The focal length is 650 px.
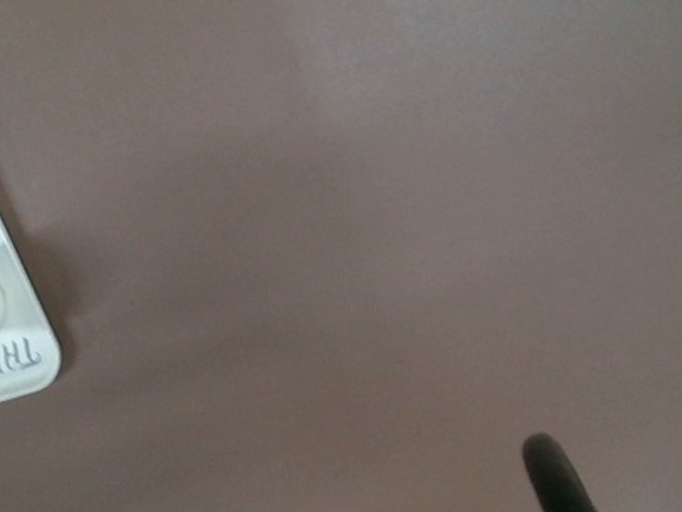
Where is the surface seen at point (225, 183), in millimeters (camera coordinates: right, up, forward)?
(-89, 55, 502)

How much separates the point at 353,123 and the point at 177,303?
0.654ft

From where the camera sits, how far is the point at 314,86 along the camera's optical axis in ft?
1.602

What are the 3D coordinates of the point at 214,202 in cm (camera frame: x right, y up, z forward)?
(-9.8, 4.1, 50.5)

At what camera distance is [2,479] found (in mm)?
556

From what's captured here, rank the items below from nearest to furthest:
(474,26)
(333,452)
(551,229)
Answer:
(474,26), (551,229), (333,452)

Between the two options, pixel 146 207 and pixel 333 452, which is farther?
pixel 333 452

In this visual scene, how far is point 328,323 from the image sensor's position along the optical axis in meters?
0.532

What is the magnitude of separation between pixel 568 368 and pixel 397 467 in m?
0.171

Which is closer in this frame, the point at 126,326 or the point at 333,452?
the point at 126,326

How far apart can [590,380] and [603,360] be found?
0.021 meters

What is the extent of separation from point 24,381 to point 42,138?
7.99 inches

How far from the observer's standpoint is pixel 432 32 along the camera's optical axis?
48.3 centimetres

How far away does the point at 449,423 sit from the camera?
0.558 metres

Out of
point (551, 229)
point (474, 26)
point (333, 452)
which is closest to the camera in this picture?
point (474, 26)

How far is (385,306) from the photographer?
1.740 ft

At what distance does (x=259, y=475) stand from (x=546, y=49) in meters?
0.418

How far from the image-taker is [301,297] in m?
0.526

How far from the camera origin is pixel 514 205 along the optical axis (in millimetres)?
515

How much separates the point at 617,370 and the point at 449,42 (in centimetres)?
30.3

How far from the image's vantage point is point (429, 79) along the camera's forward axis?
49.1 centimetres

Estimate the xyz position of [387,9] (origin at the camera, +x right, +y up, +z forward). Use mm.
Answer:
(33, 175, 478)

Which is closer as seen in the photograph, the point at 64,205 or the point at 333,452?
the point at 64,205
